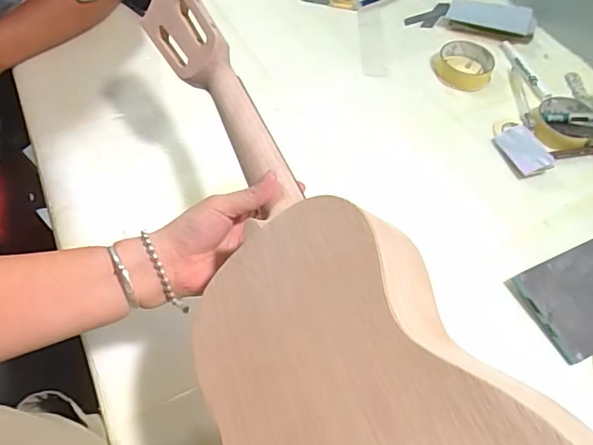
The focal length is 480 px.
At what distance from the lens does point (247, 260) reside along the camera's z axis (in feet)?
1.01

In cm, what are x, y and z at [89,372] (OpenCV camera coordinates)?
(-19.5, 14.2, 45.0)

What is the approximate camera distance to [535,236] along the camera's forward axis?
53.9 centimetres

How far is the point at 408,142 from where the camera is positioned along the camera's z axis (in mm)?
614

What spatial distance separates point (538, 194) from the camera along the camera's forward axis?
57.5cm

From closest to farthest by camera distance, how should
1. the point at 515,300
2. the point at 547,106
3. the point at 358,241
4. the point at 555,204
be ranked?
1. the point at 358,241
2. the point at 515,300
3. the point at 555,204
4. the point at 547,106

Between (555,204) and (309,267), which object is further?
(555,204)

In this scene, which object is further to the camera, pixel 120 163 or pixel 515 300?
pixel 120 163

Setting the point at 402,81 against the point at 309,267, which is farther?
the point at 402,81

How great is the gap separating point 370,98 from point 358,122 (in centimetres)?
4.9

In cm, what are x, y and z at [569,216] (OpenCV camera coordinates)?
(31.8, -0.7, 55.5)

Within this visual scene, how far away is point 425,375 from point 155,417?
1.009 feet

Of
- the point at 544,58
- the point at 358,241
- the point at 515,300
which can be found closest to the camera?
the point at 358,241

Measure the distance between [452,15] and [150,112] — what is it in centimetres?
49.4

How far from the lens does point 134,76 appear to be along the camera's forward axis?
0.66 meters

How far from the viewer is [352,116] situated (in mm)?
635

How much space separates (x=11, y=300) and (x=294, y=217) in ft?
0.62

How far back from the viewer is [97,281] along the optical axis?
0.33 metres

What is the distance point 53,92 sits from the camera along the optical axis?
671 mm

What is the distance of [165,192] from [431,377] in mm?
447

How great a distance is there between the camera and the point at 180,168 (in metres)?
0.58

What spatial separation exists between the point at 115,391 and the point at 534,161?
1.745 ft

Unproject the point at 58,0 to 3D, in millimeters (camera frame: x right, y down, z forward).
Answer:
(-339, -317, 680)
